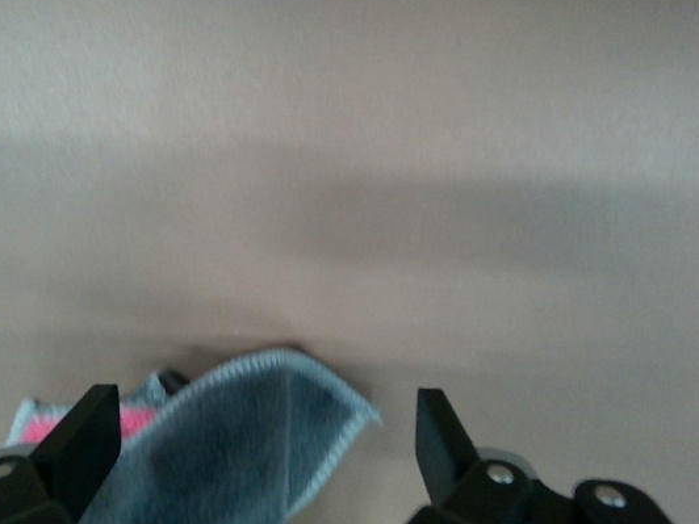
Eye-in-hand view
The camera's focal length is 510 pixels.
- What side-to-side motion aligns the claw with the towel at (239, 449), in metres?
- left by 0.012 metres
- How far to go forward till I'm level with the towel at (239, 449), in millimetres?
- approximately 10 millimetres
